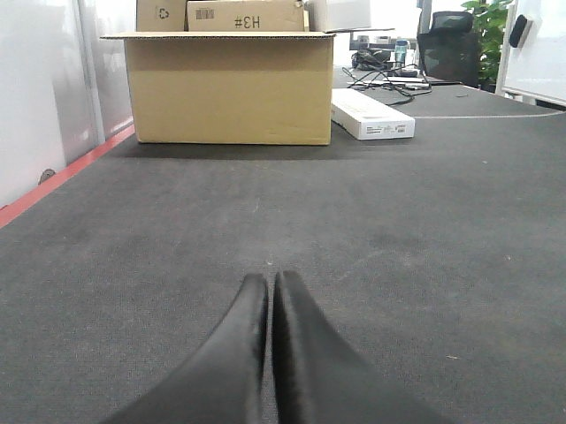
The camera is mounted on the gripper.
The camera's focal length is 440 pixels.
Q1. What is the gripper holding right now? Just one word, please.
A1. Nothing

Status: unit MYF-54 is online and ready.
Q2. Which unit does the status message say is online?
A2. MYF-54

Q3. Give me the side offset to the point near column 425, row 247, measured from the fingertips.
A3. For the point near column 425, row 247: 187 mm to the right.

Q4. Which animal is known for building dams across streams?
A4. The beaver

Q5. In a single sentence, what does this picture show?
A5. It shows a mostly empty dark grey surface seen from above a gripper, with cardboard boxes and other clutter at the far end.

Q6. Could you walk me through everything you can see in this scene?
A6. A wide, dark grey surface fills most of the view, with a dark gripper reaching in from the bottom edge. At the back there are brown cardboard boxes, a long white object, some black cables and what looks like a black office chair near a green plant. A red strip runs along the left side beside a pale panel.

